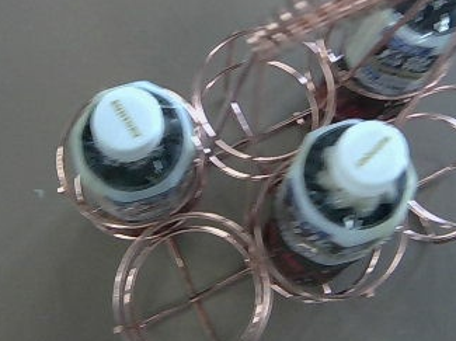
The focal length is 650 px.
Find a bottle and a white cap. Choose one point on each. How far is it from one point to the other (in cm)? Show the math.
Bottle: pixel (347, 190), depth ≈ 29.6 cm
White cap: pixel (125, 119), depth ≈ 31.4 cm
Gap across the image ≈ 10.8 cm
Depth gap = 31.4 - 29.6 = 1.8 cm
Distance = √(gap across the image² + depth gap²) = √(10.8² + 1.8²) = 10.9 cm
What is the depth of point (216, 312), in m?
0.432
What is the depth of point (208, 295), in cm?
43.5
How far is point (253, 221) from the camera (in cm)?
44.6
